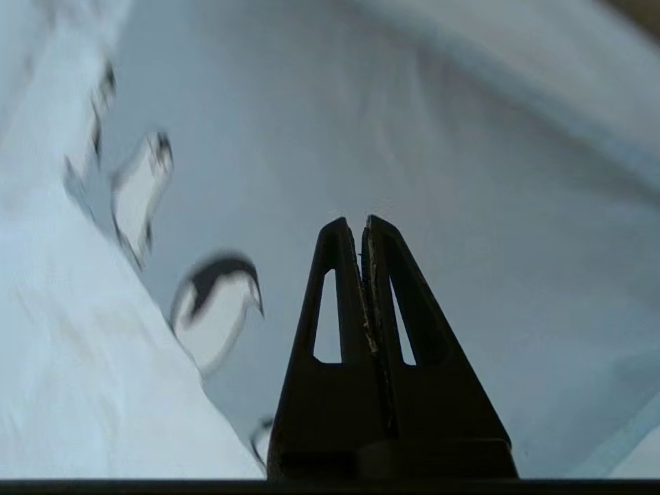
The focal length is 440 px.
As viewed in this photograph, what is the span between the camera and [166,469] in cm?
48.0

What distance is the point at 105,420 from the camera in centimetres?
53.5

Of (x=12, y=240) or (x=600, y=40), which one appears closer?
(x=600, y=40)

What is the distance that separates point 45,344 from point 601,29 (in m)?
0.738

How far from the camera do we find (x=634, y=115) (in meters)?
0.342

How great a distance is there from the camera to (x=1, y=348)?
659mm

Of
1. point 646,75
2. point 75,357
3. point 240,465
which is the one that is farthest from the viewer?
point 75,357

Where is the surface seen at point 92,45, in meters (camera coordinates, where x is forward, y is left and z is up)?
(0.641, 0.347, 0.295)

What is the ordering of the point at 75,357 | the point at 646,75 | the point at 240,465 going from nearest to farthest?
the point at 646,75 < the point at 240,465 < the point at 75,357

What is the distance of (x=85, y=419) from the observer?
1.809 ft

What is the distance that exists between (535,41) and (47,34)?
69.2 centimetres

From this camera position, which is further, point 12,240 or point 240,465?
point 12,240

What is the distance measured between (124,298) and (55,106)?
0.342m

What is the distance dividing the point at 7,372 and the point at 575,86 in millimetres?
797

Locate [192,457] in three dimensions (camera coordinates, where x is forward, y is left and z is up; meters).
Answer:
(0.469, 0.147, -0.224)

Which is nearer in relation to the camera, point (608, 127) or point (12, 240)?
point (608, 127)

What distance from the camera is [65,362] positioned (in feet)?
1.914

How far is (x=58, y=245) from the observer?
62.4 cm

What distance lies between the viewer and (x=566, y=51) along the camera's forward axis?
37.2cm

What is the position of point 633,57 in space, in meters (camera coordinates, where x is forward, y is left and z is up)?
(0.352, -0.243, 0.152)

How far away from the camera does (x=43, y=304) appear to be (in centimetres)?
62.2

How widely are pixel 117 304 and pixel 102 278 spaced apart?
0.048m

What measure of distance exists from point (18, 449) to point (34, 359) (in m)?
0.124
